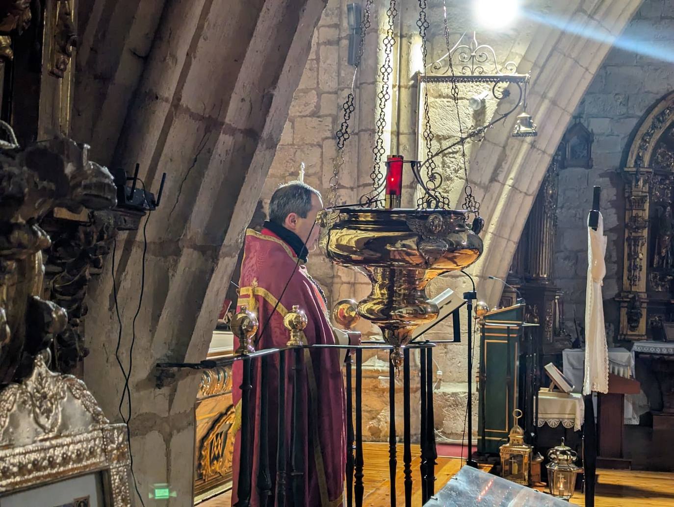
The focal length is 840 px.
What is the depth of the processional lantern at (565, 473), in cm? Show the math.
Edges: (568, 446), (554, 496)
Real size: about 28.9 cm
Apparent size = sqrt((568 - 554)^2 + (496 - 446)^2) = 52 px
Distance from the camera = focal length * real size / apparent size = 840 * 28.9 / 52 = 466.8 cm
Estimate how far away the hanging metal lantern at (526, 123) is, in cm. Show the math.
Edges: (524, 111), (524, 137)
Real size: about 17.1 cm
Apparent size = 137 - 111 = 26 px
Distance from the camera = focal length * real size / apparent size = 840 * 17.1 / 26 = 552.5 cm
